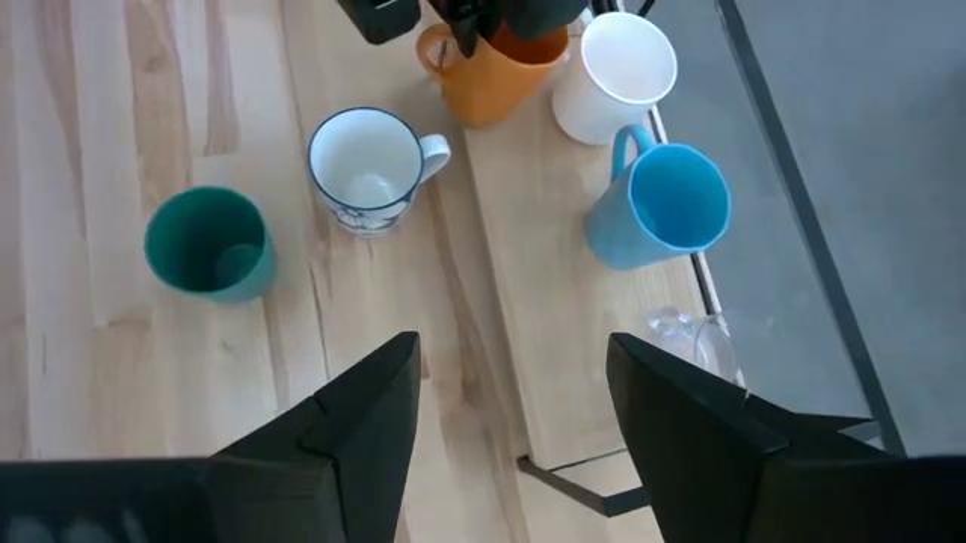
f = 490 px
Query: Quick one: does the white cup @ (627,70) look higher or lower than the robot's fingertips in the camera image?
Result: Higher.
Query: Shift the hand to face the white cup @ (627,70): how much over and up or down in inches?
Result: 4.4 to the right, 2.7 up
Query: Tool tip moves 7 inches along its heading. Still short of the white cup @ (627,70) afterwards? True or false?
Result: True.
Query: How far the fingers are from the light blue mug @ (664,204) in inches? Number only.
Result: 14.0
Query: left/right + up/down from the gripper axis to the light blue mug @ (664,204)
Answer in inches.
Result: 5.8 to the right, 1.6 down
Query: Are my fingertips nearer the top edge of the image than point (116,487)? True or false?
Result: True.
